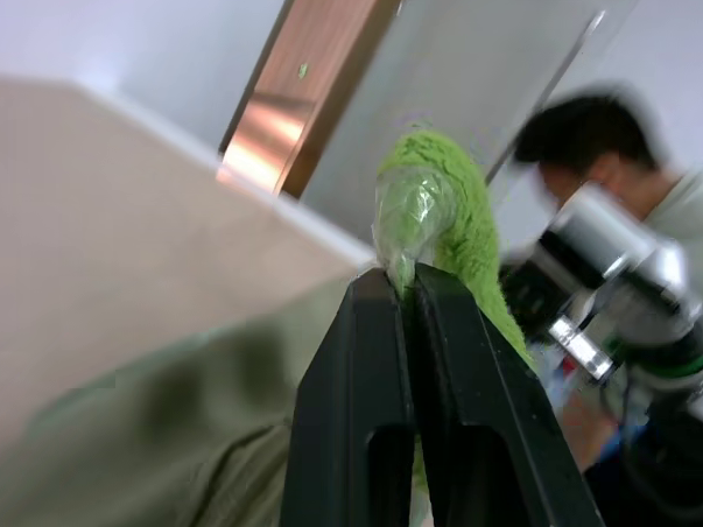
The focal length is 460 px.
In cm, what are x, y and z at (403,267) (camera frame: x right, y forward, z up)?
(1.0, 8.5, -0.1)

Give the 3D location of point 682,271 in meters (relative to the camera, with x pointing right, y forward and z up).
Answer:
(0.186, 0.251, -0.004)

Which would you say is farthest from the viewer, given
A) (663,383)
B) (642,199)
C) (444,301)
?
(642,199)

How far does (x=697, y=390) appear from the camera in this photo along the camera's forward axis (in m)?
0.341

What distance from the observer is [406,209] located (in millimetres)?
88

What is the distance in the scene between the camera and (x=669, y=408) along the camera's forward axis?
36.5 cm

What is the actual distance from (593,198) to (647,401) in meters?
0.228

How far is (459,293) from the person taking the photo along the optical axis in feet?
0.255

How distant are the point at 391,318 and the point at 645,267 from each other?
0.738 ft

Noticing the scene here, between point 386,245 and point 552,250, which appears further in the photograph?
point 552,250

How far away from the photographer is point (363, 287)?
82 millimetres

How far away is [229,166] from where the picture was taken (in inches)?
30.12

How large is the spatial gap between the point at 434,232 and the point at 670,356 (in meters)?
0.311

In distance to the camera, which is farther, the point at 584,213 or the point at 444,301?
the point at 584,213

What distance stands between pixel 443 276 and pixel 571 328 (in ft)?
0.693

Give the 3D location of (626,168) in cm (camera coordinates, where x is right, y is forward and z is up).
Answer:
(47.9, 77.9, 16.6)

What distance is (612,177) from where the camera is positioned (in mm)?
775

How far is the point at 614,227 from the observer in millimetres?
234

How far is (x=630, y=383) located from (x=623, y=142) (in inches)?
23.05

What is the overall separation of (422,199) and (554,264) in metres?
0.183

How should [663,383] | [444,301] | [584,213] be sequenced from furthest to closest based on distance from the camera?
[663,383]
[584,213]
[444,301]

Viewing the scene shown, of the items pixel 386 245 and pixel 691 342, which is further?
pixel 691 342

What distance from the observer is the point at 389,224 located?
0.090 metres
